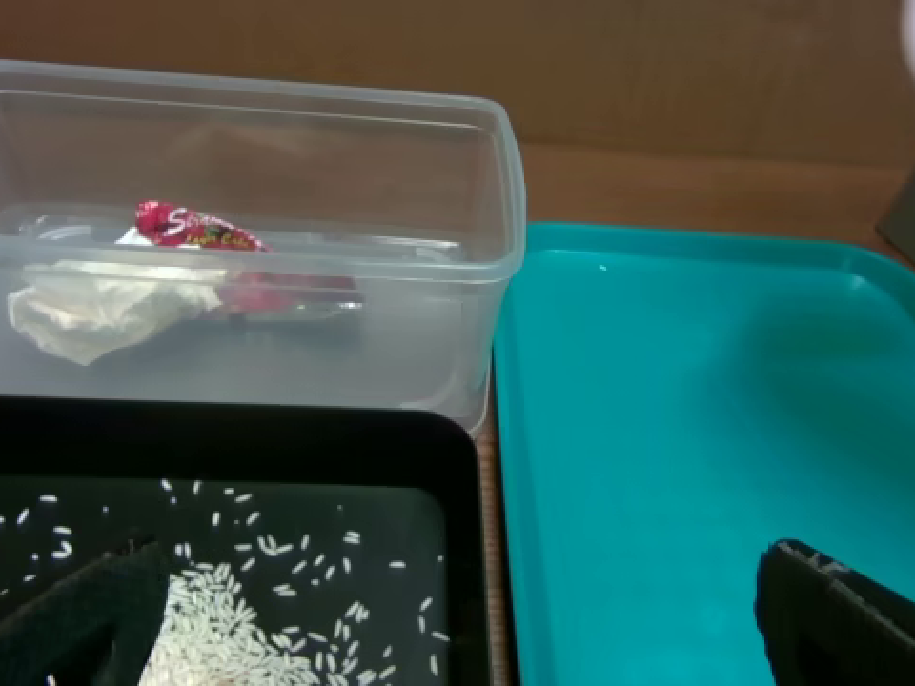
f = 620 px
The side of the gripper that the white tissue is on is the left.
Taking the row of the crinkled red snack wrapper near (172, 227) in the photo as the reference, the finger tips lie below it.
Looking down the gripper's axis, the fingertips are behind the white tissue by 0.174m.
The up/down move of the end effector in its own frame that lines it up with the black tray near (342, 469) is 0.095m down.
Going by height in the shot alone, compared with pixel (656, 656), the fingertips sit higher.
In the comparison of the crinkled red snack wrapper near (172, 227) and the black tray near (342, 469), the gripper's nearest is the black tray.
